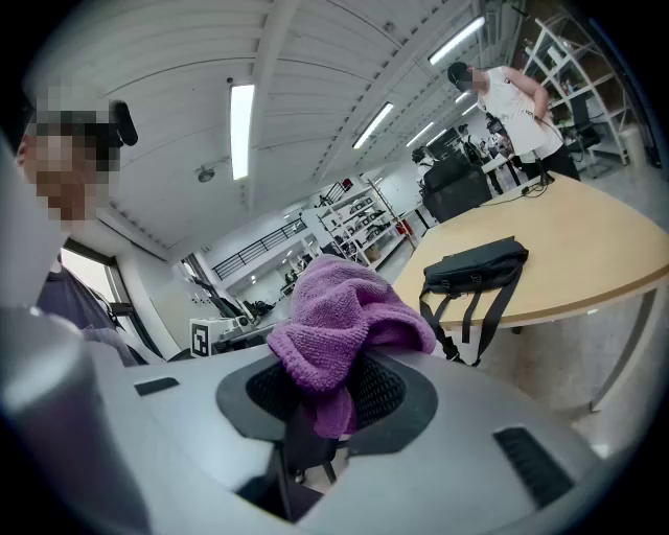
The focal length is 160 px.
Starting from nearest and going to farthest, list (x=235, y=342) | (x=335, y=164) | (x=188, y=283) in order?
(x=235, y=342) → (x=188, y=283) → (x=335, y=164)

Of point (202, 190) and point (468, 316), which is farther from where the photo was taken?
point (202, 190)

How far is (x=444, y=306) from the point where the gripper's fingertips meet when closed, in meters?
0.485

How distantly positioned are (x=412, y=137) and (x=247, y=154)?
17.976 ft

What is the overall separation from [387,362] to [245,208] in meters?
3.623

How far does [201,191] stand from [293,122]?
170.8 cm

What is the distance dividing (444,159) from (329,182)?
11.344ft

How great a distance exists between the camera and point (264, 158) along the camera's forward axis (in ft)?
7.016

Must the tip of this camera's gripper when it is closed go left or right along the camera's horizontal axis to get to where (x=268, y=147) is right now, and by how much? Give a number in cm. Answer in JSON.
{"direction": "left", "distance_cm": 96.3}

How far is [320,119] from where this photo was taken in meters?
2.045

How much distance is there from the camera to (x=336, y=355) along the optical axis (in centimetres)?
7.3

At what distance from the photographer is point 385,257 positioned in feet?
12.541

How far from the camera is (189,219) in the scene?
6.870 ft

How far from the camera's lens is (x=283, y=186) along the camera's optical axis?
325.0 centimetres

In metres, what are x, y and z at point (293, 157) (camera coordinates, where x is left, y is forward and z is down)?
(0.720, 2.558, -1.940)

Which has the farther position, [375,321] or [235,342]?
[235,342]

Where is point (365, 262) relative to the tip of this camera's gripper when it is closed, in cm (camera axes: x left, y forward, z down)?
(-79.3, 357.9, -3.5)

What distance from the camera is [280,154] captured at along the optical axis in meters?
2.283

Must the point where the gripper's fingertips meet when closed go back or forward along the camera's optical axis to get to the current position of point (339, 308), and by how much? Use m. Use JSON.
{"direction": "back", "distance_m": 0.019}

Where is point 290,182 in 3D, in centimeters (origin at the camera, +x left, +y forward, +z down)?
(94.6, 326.1, -179.4)

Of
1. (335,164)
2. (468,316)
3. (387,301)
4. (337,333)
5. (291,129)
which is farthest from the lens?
(335,164)

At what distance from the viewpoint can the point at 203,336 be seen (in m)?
0.199

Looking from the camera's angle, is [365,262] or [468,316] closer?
[468,316]

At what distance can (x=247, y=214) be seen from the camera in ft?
9.721

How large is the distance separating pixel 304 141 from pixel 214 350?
3132mm

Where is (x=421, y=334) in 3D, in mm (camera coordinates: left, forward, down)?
(-56, 86, 46)

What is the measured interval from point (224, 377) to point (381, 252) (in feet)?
14.283
